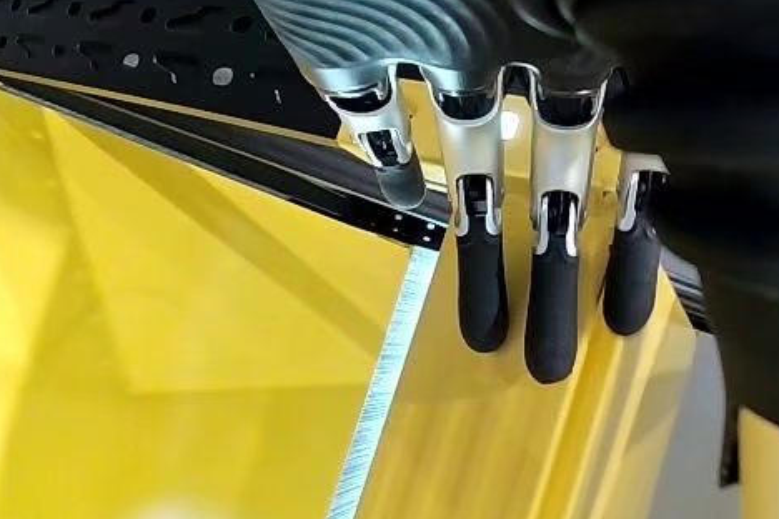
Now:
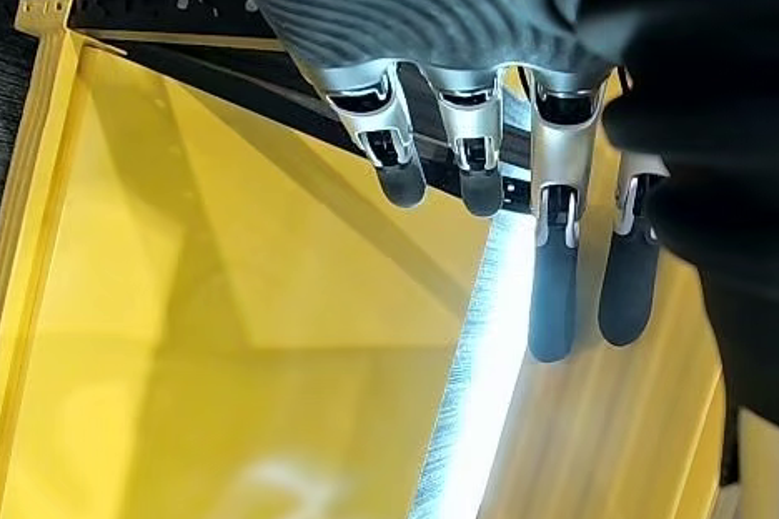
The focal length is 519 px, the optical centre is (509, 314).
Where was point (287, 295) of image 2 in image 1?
[176, 334]
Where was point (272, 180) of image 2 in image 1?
[162, 215]
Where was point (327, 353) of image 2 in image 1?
[221, 395]
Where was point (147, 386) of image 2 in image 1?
[6, 435]
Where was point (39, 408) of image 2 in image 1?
out of view
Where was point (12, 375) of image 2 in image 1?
out of view
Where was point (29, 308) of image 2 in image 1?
out of view
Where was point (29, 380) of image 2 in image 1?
out of view
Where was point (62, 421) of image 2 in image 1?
out of view
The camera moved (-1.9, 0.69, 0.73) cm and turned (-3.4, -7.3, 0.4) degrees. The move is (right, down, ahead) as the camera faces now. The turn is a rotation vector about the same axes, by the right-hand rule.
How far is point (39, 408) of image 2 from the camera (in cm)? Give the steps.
Match in image 1: out of view, so can't triangulate
Depth by eye: about 25.7 cm
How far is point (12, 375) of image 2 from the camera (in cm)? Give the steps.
Match in image 1: out of view, so can't triangulate
Depth by eye: about 24.8 cm
